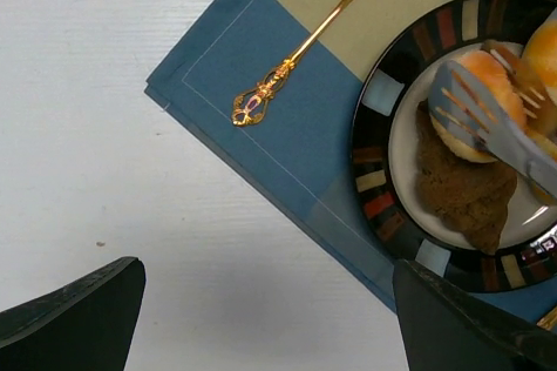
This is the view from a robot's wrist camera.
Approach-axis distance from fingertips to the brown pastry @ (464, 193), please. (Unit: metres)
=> It's 0.136 metres.
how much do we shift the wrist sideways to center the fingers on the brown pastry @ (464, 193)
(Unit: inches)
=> Should be 5.2 inches right.
